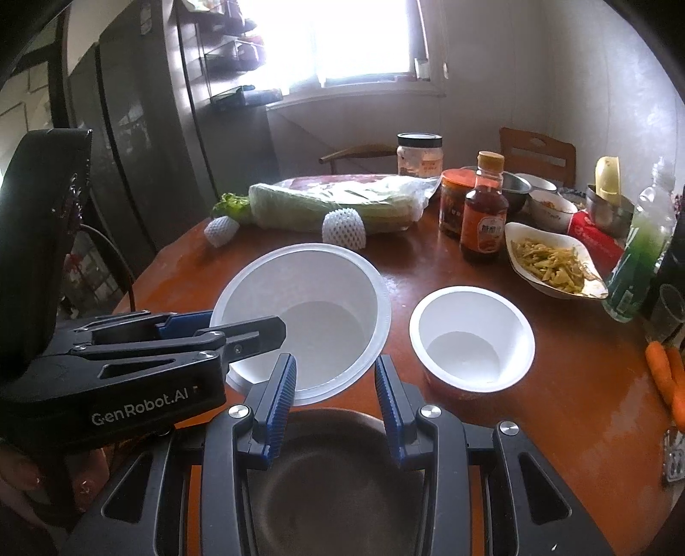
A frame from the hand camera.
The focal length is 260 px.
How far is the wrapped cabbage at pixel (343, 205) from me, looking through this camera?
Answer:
around 14.5 inches
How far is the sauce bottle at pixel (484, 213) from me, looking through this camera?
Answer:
around 11.3 inches
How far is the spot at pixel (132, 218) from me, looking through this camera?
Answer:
around 38.9 inches
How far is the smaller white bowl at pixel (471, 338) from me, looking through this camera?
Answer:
around 9.3 inches
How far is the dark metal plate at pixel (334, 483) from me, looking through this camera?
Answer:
around 6.2 inches
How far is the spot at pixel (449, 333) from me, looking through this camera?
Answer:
around 9.6 inches
